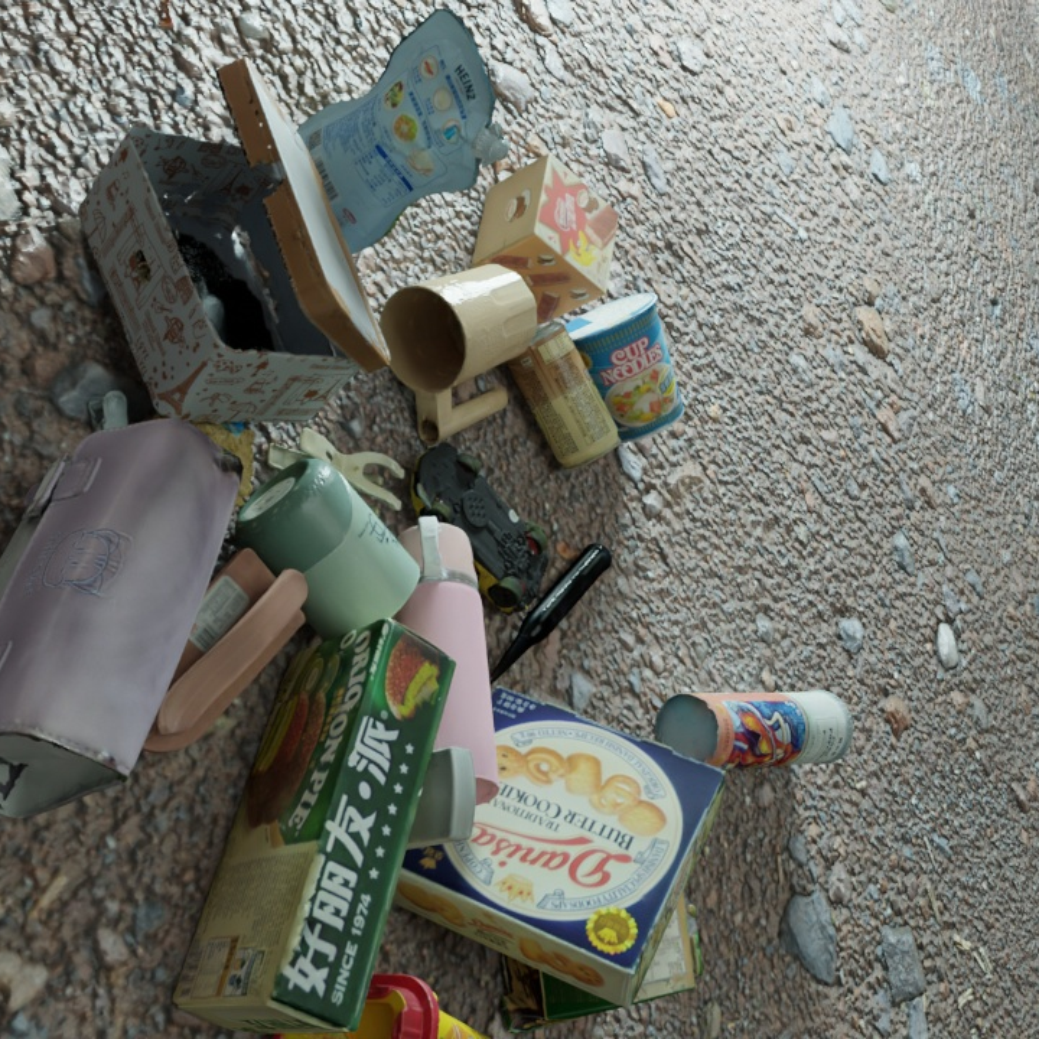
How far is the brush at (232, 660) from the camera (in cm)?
80.3
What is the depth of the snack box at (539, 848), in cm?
91.6
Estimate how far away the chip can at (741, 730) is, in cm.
119.4
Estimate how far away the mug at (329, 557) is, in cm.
89.3
